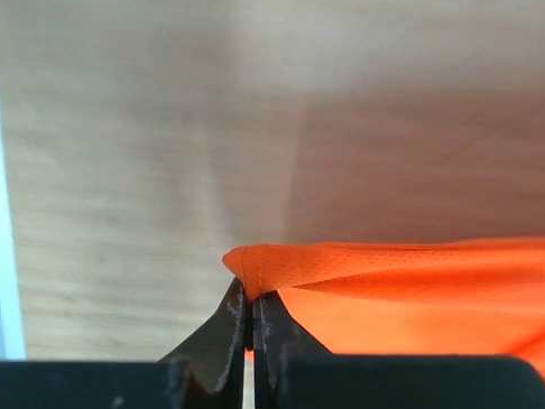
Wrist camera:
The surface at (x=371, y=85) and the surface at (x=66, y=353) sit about 25.8cm from each other.
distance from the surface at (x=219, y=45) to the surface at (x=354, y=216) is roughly 12.3cm
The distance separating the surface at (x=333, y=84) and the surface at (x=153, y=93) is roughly 9.5cm.
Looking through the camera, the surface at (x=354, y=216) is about 26.6cm away.
